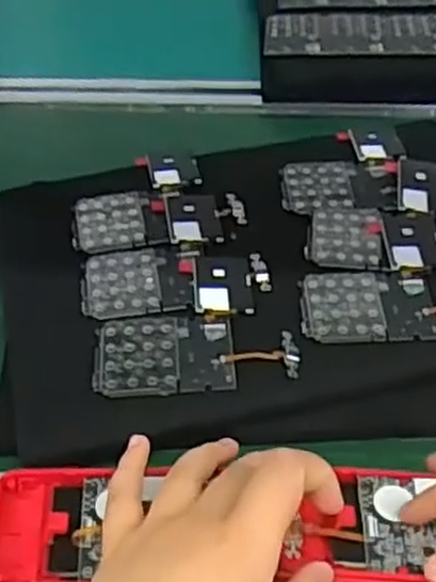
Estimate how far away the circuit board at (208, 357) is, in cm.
45.1
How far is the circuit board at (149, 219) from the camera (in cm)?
52.7
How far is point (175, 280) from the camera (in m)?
0.482
